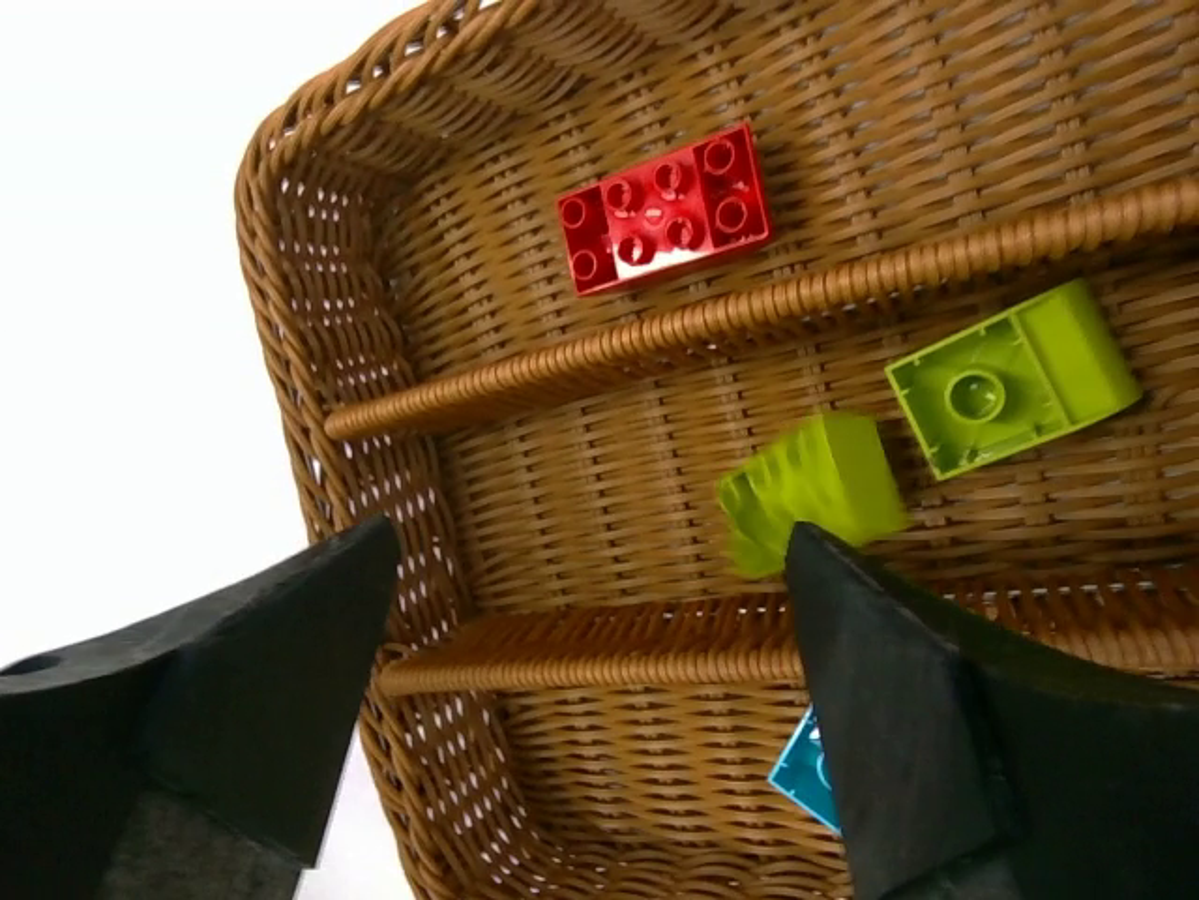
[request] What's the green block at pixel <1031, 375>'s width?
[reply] It measures about 1.2 in.
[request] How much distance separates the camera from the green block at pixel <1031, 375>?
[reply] Its depth is about 6.7 in.
